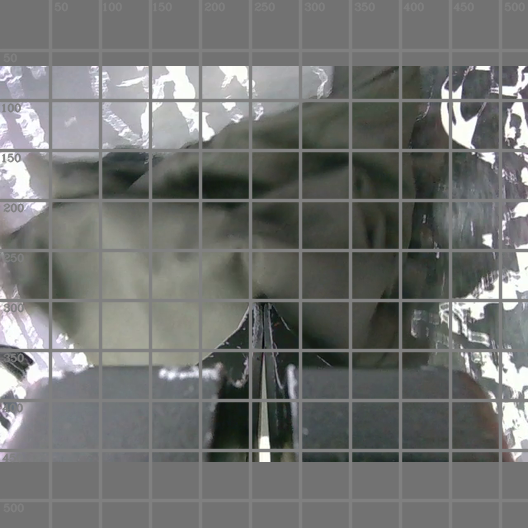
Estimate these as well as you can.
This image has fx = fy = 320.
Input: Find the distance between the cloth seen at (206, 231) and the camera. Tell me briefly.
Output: Estimated at 143 millimeters.
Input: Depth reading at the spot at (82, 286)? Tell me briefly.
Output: It's 181 millimeters away.
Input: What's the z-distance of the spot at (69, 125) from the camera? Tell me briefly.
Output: Its depth is about 217 millimeters.
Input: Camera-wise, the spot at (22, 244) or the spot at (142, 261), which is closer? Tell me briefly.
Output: Looks like the spot at (142, 261).
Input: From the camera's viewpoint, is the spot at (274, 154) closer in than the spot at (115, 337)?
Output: Yes
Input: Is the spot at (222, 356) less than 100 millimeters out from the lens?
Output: Yes
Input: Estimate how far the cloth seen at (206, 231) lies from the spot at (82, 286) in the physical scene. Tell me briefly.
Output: 91 millimeters
